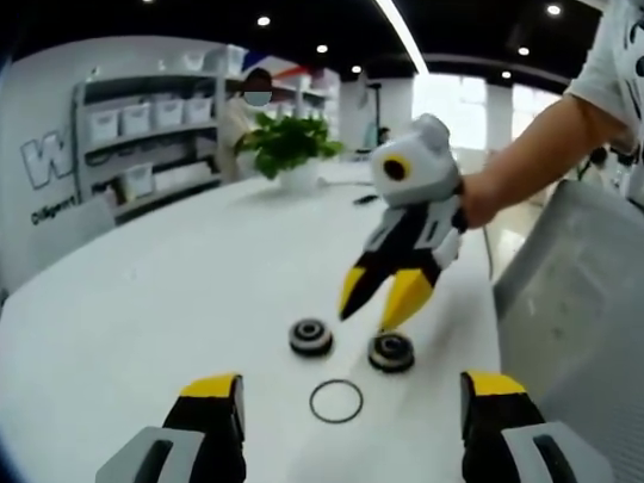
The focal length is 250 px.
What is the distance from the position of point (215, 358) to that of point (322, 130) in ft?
2.591

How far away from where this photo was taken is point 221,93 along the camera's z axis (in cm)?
208.3

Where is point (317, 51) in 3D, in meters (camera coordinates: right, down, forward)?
(-0.181, -3.434, 3.664)

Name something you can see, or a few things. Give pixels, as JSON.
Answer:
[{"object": "ring", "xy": [336, 400]}]

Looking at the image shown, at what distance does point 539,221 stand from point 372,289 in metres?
0.257

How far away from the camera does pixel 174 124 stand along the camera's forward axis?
1812mm

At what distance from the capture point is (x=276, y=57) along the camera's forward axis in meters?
3.158

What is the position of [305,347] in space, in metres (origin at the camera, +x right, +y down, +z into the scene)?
(-0.016, 0.097, 0.220)

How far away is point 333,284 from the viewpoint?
0.345 m

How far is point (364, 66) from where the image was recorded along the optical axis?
4409 millimetres

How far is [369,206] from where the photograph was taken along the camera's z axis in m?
0.694

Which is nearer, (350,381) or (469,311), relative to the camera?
(350,381)

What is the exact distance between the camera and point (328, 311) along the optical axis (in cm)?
29.1

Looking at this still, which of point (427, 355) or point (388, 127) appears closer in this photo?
point (427, 355)

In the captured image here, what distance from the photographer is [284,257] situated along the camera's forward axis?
0.437m

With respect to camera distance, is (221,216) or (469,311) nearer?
(469,311)

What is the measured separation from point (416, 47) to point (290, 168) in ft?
13.236

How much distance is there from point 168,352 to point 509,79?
591.6 centimetres
